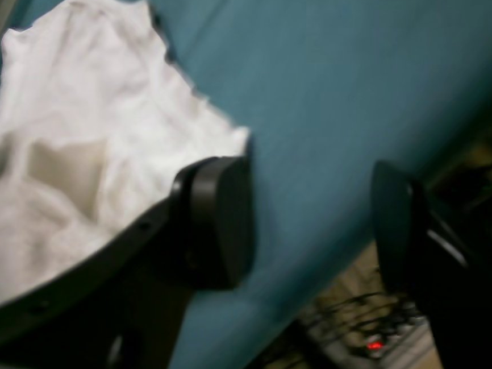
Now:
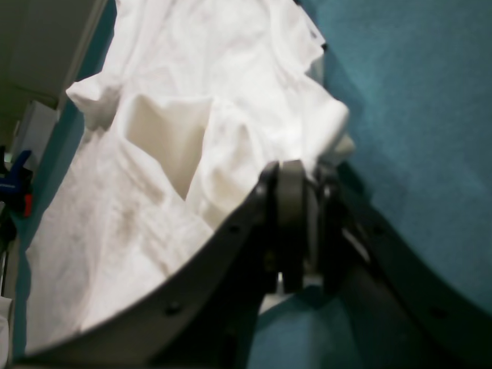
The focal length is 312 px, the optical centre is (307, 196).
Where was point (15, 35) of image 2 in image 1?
out of view
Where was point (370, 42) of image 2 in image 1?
[226, 86]
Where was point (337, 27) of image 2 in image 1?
[203, 75]
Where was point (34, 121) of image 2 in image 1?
out of view
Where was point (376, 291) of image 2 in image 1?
on the gripper
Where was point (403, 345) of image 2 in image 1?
on the gripper
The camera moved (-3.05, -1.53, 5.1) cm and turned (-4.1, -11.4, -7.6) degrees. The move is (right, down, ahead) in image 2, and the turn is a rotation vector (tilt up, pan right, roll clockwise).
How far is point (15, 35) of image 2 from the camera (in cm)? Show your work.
Same point in image 1: out of view, so can't triangulate
Depth ≈ 57.2 cm
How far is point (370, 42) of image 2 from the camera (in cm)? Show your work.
Same point in image 1: (226, 86)
Lens distortion: small
Without the rotation = (226, 86) rotated by (4.1, 11.4, 7.6) degrees = (305, 58)
Shift in x = 305 - 370 = -65 px
Pixels from centre = 305 - 307 = -2 px
Depth = (focal length * move right - pixels from centre * move ahead) / shift = (312 * (-3.05) - (-2) * 5.1) / (-65) = (-951.6 - (-10.2)) / (-65) = -941.4 / (-65) = 14.5 cm
